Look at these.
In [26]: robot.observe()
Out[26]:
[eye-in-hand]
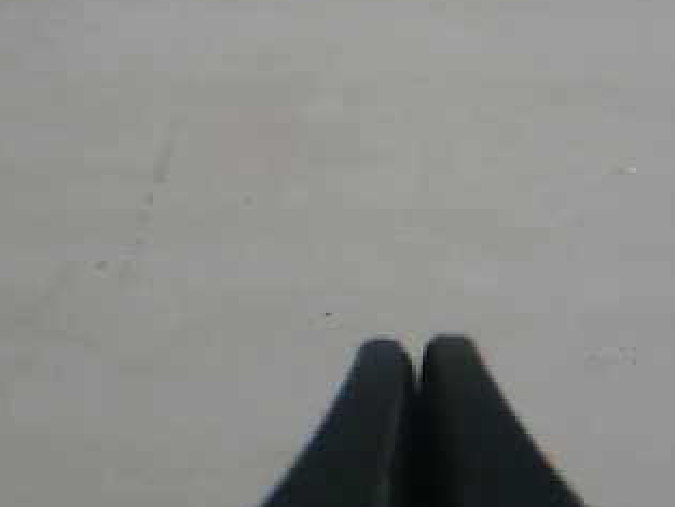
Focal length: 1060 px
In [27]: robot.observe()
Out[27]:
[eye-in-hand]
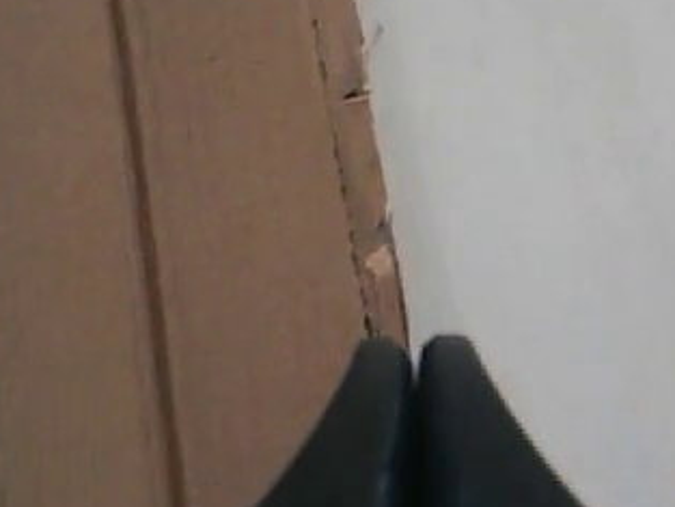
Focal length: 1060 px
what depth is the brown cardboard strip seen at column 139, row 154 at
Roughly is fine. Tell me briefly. Roughly 0.32 m from the viewpoint.
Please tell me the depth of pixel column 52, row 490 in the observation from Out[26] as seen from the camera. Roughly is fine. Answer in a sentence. I'd say 0.33 m.
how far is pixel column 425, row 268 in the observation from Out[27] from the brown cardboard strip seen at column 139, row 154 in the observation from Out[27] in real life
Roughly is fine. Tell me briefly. approx 0.10 m
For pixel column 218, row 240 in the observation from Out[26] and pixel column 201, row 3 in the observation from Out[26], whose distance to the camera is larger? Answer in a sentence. Pixel column 201, row 3 in the observation from Out[26] is the farther one.
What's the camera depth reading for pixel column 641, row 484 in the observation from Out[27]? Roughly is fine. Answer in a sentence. That's 0.34 m.
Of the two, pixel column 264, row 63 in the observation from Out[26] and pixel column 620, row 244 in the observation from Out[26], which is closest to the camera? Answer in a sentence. It's pixel column 620, row 244 in the observation from Out[26].
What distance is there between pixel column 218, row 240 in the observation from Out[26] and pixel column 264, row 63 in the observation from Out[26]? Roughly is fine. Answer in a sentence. It's about 0.12 m.
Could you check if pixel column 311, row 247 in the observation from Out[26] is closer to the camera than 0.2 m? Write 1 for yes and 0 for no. 0
